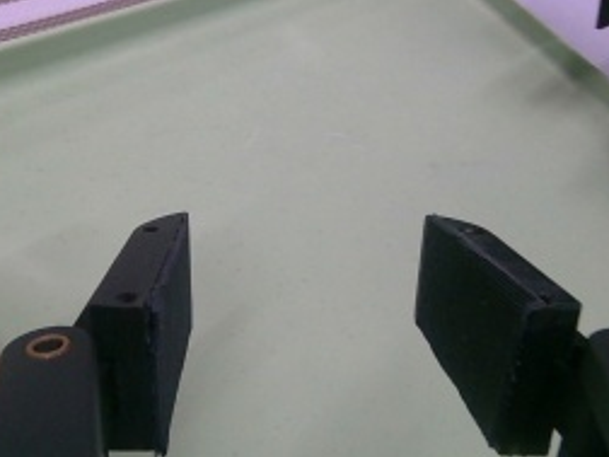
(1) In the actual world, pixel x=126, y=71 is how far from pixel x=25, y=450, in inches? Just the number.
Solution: 6.5
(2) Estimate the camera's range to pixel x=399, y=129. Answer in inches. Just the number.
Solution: 9.5
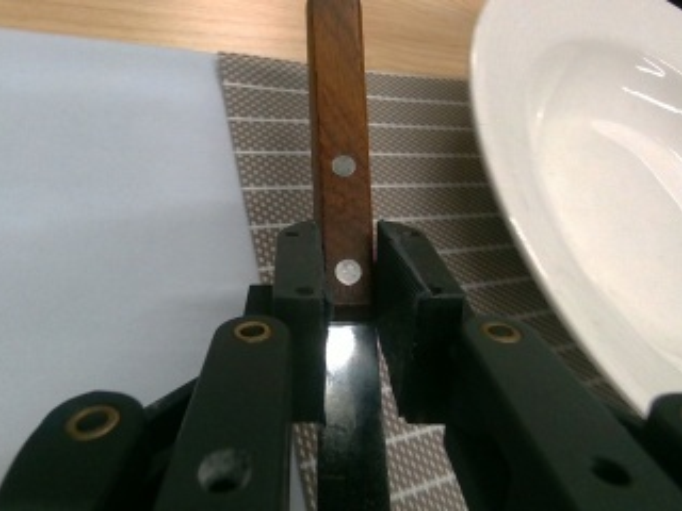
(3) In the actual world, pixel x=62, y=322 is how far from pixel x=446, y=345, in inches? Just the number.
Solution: 3.4
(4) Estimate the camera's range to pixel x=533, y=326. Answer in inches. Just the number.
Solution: 6.4
